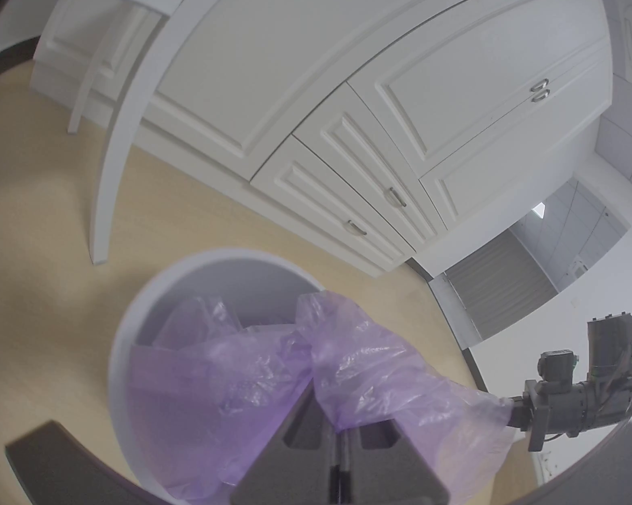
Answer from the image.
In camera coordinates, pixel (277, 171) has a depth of 564mm.
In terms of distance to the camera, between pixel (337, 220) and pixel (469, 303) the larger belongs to pixel (469, 303).
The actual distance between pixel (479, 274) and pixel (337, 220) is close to 6728mm.
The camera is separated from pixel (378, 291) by 1023mm.
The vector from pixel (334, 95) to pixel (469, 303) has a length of 6811mm.
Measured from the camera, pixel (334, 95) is 428mm away.
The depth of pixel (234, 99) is 405mm.
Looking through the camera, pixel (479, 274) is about 5262mm away.
